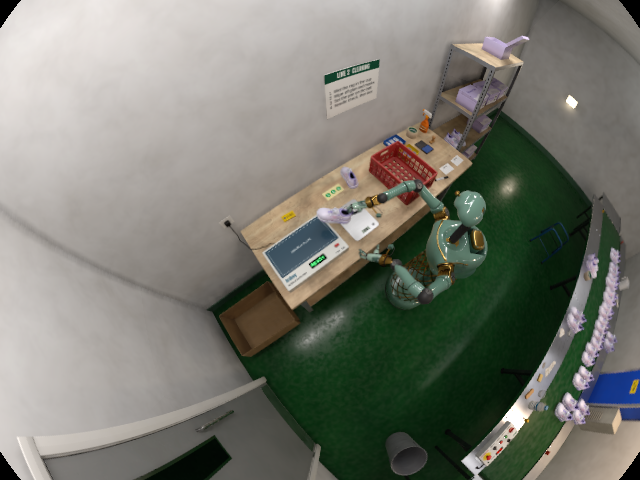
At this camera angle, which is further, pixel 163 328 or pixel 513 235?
pixel 513 235

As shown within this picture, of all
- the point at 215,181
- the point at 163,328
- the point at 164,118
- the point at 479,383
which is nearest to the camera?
the point at 164,118

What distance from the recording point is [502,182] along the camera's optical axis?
101.22 inches

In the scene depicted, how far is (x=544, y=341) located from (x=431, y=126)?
2.916 metres

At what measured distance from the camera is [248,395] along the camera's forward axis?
4.518ft

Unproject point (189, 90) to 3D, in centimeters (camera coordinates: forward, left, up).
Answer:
(65.3, 49.7, 57.0)

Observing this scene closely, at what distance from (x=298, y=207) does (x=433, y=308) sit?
160.8 cm

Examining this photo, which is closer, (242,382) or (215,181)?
(215,181)

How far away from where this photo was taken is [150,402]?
664 mm

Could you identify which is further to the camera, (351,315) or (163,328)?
(351,315)

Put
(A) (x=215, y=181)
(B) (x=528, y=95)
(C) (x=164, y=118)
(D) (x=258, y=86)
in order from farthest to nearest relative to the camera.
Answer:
(B) (x=528, y=95) > (A) (x=215, y=181) > (D) (x=258, y=86) > (C) (x=164, y=118)

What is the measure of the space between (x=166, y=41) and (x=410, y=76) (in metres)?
1.561

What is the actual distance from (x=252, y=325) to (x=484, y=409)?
8.481 ft

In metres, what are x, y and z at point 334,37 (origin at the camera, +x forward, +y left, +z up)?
(0.804, -0.069, 0.966)

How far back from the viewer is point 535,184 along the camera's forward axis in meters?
2.532

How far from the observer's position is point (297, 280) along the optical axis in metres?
1.296

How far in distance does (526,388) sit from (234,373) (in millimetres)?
2340

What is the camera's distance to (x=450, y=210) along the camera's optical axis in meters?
2.440

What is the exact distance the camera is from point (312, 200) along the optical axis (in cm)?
158.9

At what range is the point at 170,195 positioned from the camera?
3.130 feet

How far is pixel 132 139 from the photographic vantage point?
0.628 m

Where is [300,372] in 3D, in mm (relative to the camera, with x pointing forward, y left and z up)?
(1874, 178, -1213)

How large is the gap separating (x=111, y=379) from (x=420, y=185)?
1729 millimetres
